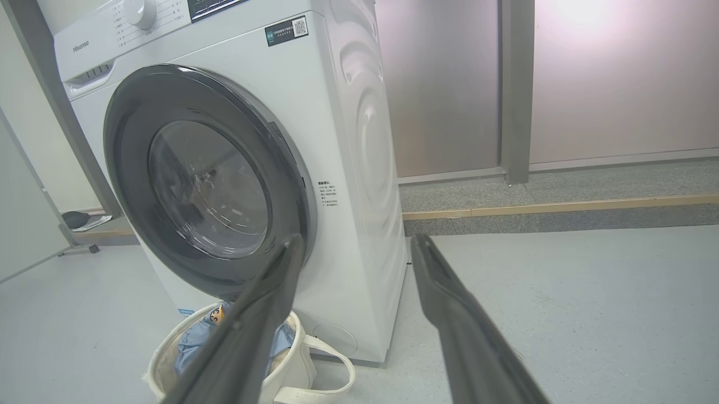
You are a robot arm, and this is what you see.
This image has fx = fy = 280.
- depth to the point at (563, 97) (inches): 46
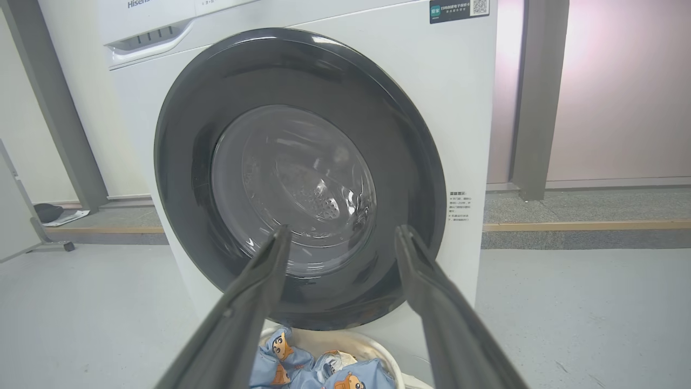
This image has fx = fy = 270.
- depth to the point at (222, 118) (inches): 16
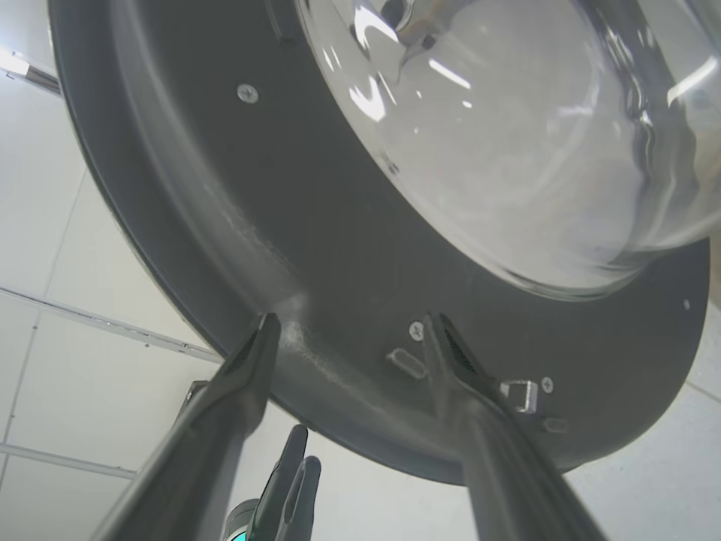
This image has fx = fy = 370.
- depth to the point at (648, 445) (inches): 20
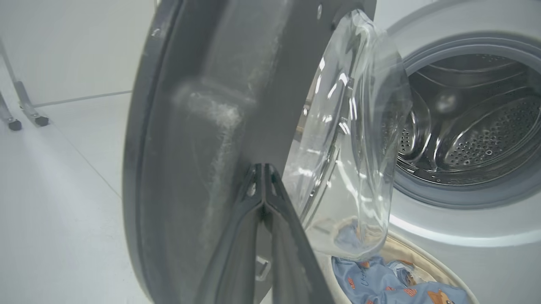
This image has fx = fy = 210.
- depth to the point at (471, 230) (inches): 16
